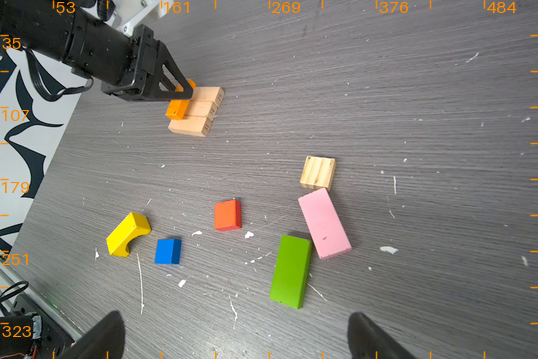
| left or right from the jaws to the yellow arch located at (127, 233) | Left |
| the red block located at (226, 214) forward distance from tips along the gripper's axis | 17.2 centimetres |
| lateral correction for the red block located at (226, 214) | 0.8 centimetres left |
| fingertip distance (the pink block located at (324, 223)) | 15.5 centimetres |
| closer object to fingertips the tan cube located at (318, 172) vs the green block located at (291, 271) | The green block |
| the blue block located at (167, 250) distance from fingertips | 22.5 centimetres |
